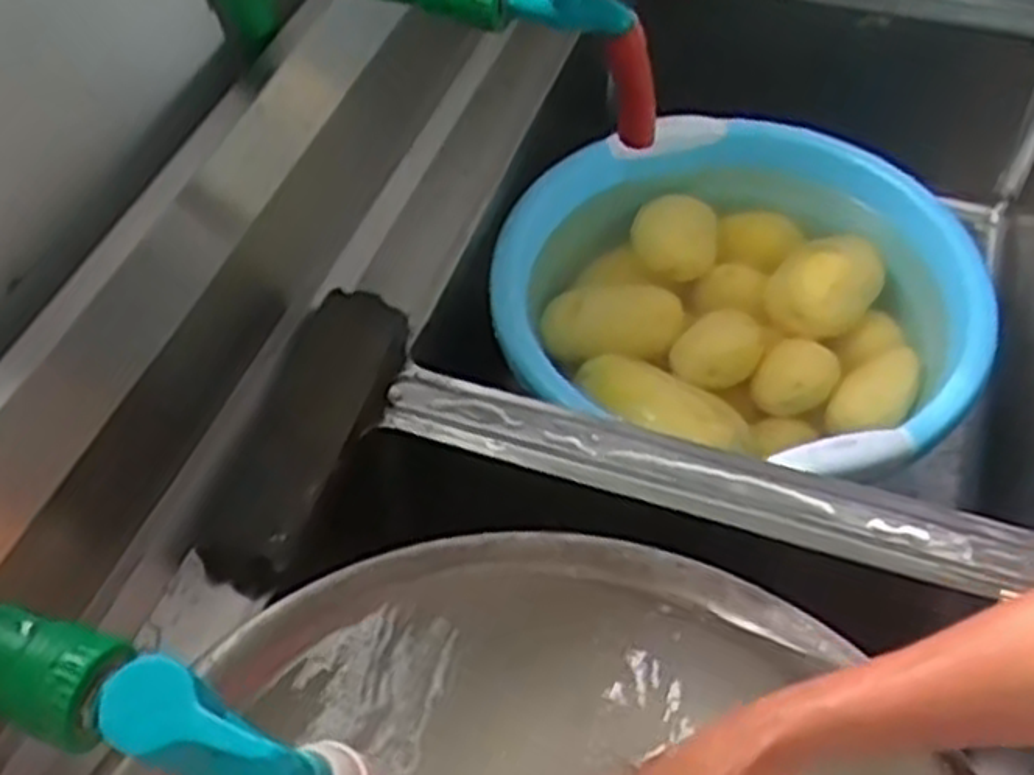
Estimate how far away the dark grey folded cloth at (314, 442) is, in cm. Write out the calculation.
Opposite edges: (376, 295), (224, 582)
True size ≈ 19.7 cm
Apparent size = √((376 − 224)² + (582 − 295)²) = 325 px
Focal length ≈ 1050 px
Distance from the camera = focal length × true size / apparent size = 1050 × 19.7 / 325 = 63.6 cm
